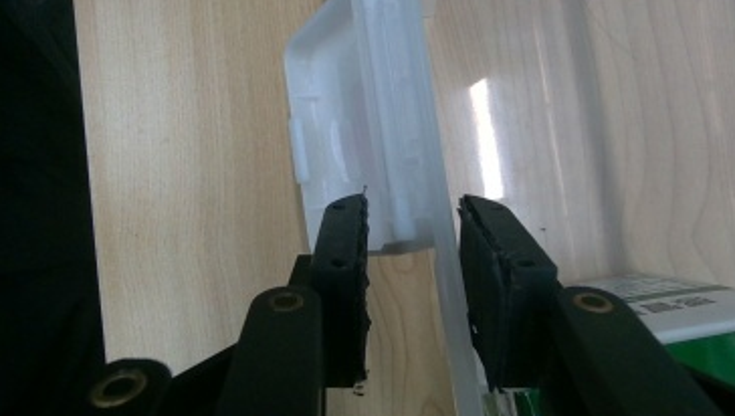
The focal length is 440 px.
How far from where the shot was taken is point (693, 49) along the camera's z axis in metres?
0.178

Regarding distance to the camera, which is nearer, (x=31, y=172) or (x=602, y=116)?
(x=602, y=116)

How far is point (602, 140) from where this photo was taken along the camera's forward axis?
178 millimetres

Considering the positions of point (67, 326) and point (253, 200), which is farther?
point (67, 326)

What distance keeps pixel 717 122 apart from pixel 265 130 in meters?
0.188

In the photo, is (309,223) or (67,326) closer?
(309,223)

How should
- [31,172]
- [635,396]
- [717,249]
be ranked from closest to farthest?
[635,396] < [717,249] < [31,172]

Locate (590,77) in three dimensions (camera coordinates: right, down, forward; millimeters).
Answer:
(93, -54, 179)

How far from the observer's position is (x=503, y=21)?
0.598 feet

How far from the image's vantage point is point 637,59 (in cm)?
17.9

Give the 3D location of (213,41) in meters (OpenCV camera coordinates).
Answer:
(-0.067, -0.072, 0.190)

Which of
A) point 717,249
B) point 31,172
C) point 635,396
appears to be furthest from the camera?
point 31,172

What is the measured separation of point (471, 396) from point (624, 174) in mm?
131

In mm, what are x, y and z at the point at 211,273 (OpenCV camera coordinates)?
(-66, 28, 185)

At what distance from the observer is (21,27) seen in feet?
0.807

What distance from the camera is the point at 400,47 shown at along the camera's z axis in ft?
0.293

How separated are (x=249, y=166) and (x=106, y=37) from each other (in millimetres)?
87

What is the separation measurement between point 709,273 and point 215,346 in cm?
20.4

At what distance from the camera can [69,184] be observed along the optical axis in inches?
8.93

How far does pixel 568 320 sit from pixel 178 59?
186mm

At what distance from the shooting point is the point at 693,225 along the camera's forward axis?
174 mm

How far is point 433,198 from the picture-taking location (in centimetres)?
9.2

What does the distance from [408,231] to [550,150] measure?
112mm
